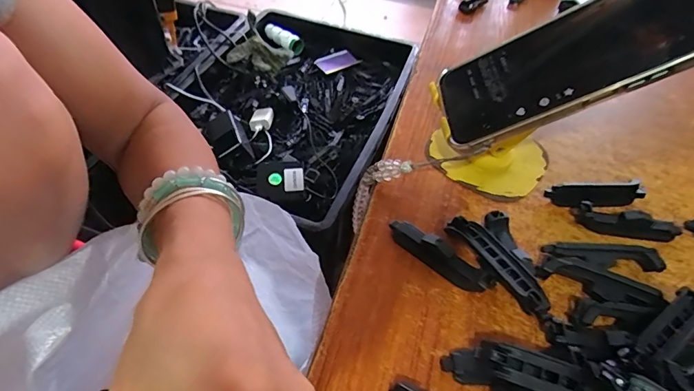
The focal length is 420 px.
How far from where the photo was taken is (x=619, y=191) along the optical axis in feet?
1.045

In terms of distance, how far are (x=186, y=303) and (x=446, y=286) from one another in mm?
172

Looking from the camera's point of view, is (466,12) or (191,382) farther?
(466,12)

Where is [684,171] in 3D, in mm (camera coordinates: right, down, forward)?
(285, -20, 357)

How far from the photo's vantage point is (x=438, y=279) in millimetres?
275

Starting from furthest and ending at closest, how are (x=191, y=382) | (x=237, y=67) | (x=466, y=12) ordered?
(x=237, y=67) → (x=466, y=12) → (x=191, y=382)

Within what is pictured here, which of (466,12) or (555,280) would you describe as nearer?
(555,280)

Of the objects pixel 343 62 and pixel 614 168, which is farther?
pixel 343 62

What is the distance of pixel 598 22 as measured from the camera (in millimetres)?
276

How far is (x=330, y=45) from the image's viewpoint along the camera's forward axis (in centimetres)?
105.5

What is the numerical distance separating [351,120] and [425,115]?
20.28 inches

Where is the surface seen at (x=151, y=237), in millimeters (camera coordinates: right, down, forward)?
(-112, 24, 243)

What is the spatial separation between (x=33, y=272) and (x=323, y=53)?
0.904 meters

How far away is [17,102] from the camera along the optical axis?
17.7cm

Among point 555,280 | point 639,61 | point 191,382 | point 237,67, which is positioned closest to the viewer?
point 191,382

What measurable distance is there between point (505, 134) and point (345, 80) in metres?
0.739

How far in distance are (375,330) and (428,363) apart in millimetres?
35

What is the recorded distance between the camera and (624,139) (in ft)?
1.226

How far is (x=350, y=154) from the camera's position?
2.653 feet

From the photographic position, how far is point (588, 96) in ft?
0.823

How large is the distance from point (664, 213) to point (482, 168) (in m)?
0.143

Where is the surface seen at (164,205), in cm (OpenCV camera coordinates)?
(-9.9, 0.5, 23.0)

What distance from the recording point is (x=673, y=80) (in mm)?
428
